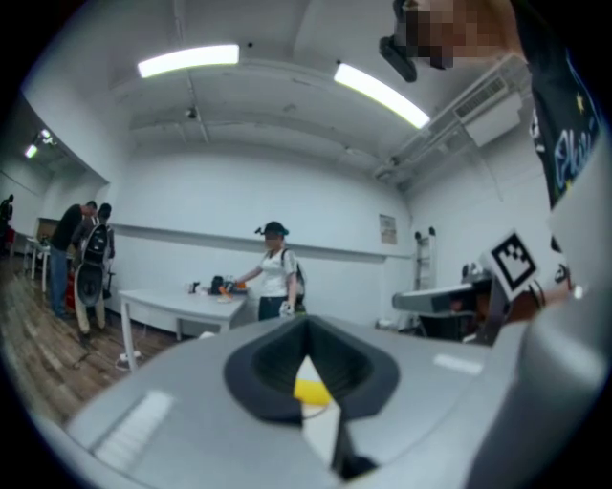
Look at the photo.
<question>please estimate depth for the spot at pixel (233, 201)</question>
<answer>1.90 m.</answer>
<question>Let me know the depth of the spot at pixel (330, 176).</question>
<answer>Its depth is about 2.43 m.</answer>
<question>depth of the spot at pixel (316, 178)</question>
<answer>I'd say 2.34 m.</answer>
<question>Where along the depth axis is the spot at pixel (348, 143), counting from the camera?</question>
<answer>Close to 2.08 m.</answer>
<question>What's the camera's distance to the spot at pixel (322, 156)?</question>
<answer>I'd estimate 2.43 m.</answer>
